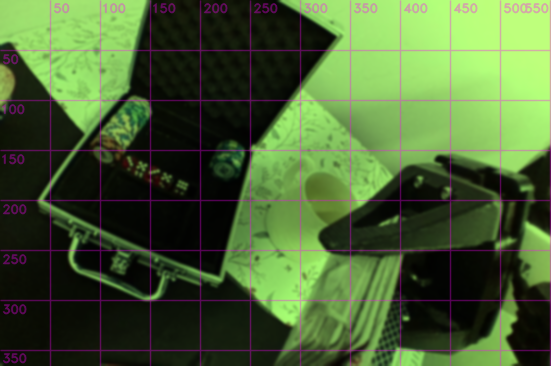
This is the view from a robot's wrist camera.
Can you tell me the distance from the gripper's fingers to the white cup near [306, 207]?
About 0.261 m straight-line.
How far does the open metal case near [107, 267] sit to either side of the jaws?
Probably 0.167 m left.
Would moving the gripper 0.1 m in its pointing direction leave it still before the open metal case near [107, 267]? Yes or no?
yes
